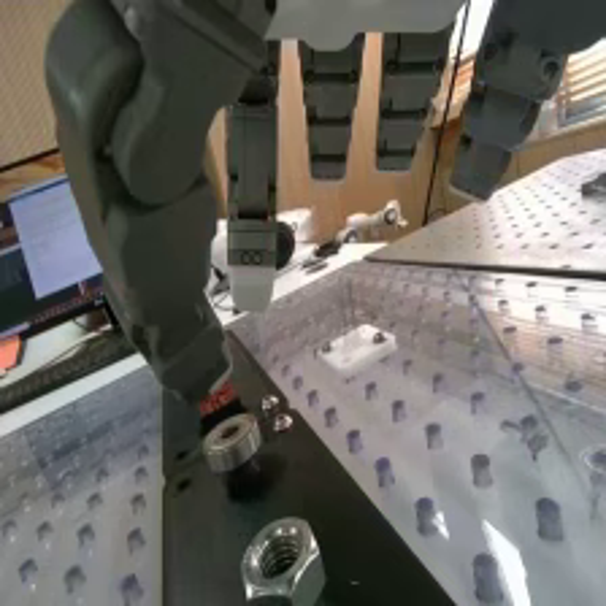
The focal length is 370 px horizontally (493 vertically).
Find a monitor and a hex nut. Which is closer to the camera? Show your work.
Monitor: at (50, 269), depth ≈ 91.8 cm
Hex nut: at (282, 564), depth ≈ 9.2 cm
Compare the depths: 9.2 < 91.8
Closer to the camera: hex nut
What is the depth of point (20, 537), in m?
0.191
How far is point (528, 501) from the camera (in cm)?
10.9
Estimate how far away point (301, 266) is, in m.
0.945
